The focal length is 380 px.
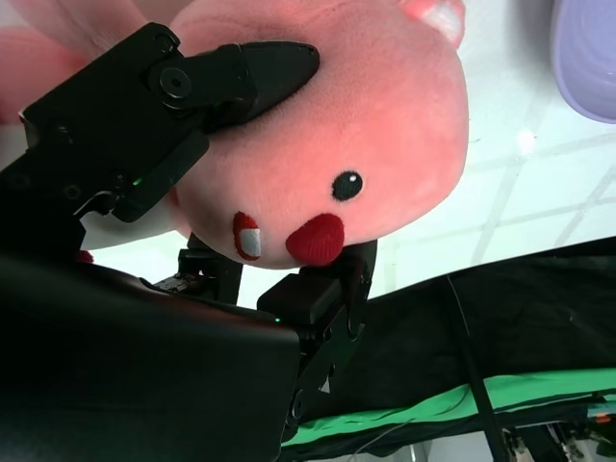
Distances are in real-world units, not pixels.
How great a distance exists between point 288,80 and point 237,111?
0.015m

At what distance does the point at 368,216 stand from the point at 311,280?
0.027m

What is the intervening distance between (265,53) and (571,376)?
32.32 inches

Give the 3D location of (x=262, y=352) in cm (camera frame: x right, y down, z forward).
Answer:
(-1.0, 2.5, 7.9)

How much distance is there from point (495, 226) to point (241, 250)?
1.008 ft

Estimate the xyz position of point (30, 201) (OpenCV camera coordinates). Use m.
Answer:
(-0.048, -0.006, 0.064)

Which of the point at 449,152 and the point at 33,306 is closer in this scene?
the point at 33,306

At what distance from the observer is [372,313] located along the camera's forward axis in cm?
75.2

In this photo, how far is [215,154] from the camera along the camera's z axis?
0.104 meters

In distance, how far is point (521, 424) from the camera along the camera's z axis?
115.6 centimetres

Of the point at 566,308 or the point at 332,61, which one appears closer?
the point at 332,61

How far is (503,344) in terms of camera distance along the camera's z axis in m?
0.691

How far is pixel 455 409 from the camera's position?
69.6 cm

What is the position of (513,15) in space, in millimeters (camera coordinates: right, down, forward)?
(95, -102, 176)

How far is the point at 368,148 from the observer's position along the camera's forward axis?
0.108m

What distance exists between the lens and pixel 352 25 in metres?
0.106

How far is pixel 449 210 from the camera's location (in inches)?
12.32

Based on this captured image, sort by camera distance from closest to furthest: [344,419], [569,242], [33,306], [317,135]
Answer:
1. [33,306]
2. [317,135]
3. [569,242]
4. [344,419]

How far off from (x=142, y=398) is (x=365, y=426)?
0.780 m

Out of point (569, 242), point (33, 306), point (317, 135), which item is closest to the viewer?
point (33, 306)

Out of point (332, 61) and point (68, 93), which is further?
point (332, 61)

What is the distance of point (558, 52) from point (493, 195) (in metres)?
0.153

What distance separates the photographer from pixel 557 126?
248 millimetres
